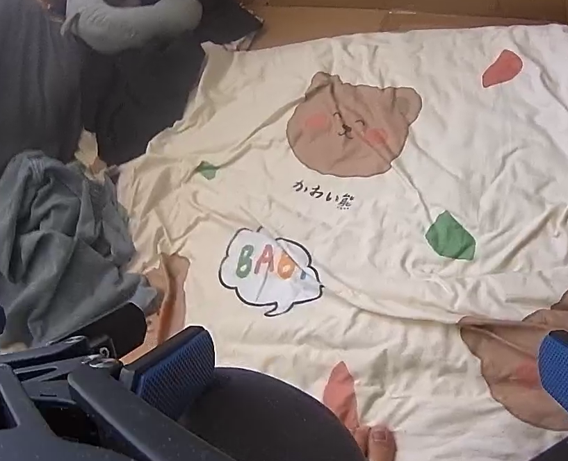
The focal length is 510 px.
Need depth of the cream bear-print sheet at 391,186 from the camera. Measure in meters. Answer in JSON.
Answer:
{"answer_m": 0.689}
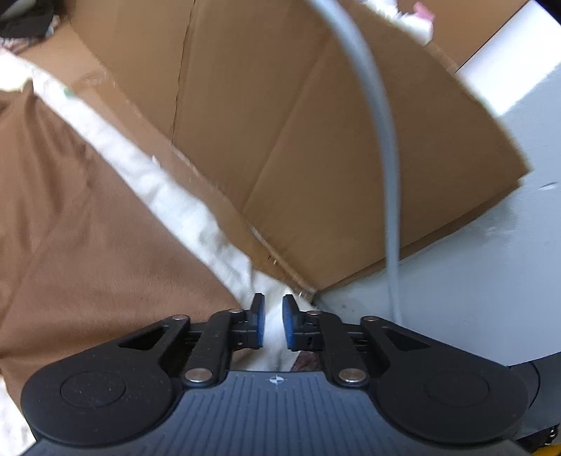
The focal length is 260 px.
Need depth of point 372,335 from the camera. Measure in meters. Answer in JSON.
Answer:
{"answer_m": 0.075}
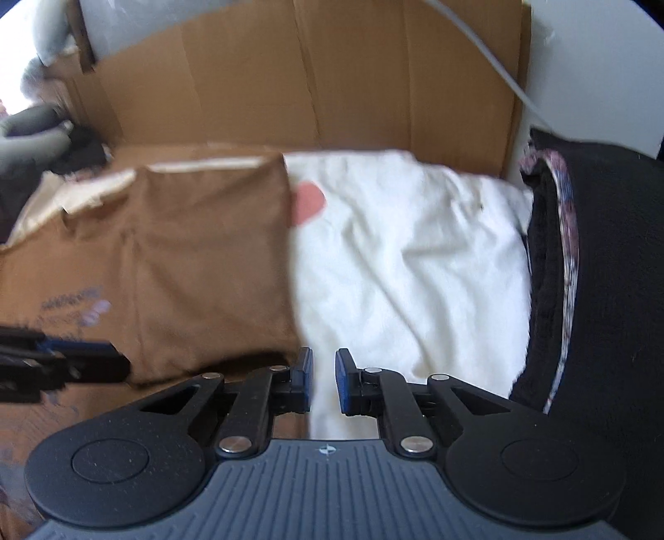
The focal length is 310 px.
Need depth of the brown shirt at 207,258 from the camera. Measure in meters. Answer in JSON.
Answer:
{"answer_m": 0.234}
